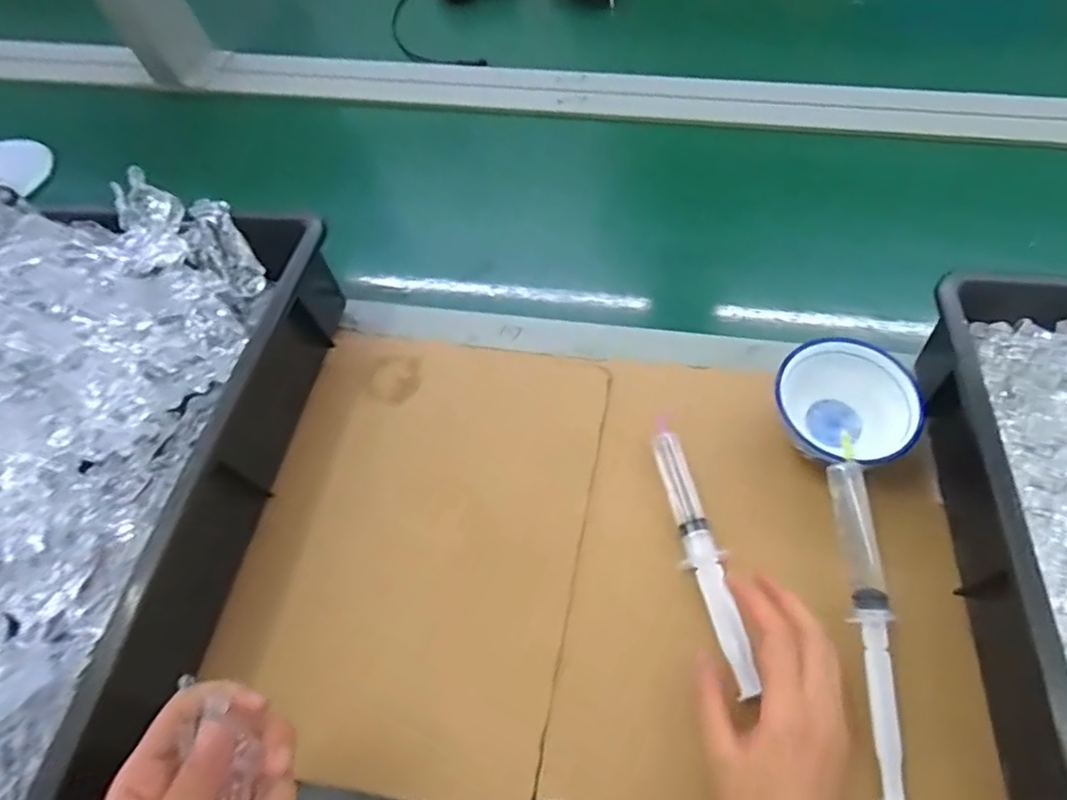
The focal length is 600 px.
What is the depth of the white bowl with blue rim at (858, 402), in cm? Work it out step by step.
Edge pixels: (775, 402), (921, 402)
Physical size ≈ 10.8 cm
Apparent size = 921 - 775 = 146 px
Distance = focal length · physical size / apparent size = 600 · 10.8 / 146 = 44.4 cm
